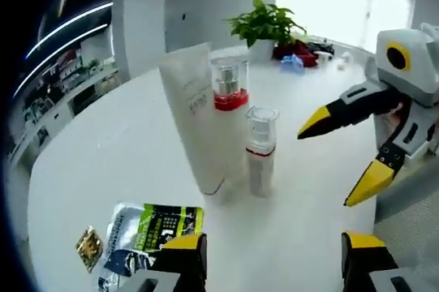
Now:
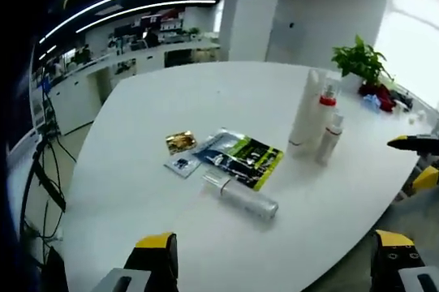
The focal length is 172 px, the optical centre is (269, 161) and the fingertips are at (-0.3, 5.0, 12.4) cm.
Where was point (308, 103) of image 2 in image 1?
[190, 124]
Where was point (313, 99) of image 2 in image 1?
[198, 110]
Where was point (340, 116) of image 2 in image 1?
[262, 121]
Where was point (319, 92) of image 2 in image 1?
[207, 93]
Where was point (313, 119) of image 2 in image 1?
[217, 141]
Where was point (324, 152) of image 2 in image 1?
[260, 182]
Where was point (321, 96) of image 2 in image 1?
[217, 97]
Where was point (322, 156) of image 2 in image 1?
[260, 188]
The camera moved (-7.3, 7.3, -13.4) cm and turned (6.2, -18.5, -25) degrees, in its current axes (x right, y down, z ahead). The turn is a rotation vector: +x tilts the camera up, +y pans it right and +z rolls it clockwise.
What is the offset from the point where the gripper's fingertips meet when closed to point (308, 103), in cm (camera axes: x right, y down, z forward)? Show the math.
Same point in image 1: (190, 124)
Lens distortion: too large to triangulate
Depth by eye: about 27.8 cm
Right of the camera: about 6.8 cm
Down from the camera: about -10.0 cm
Offset = (right, down, depth) - fingertips = (6.8, -10.0, 27.8) - (-0.3, 5.0, 12.4) = (7.1, -15.0, 15.4) cm
Between the fingers? no
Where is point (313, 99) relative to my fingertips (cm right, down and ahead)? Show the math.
Same point in image 1: (198, 110)
Lens distortion: too large to triangulate
Depth by eye: about 27.7 cm
Right of the camera: about 7.7 cm
Down from the camera: about -10.8 cm
Offset = (right, down, depth) - fingertips = (7.7, -10.8, 27.7) - (-0.3, 5.0, 12.4) = (8.0, -15.8, 15.3) cm
Between the fingers? no
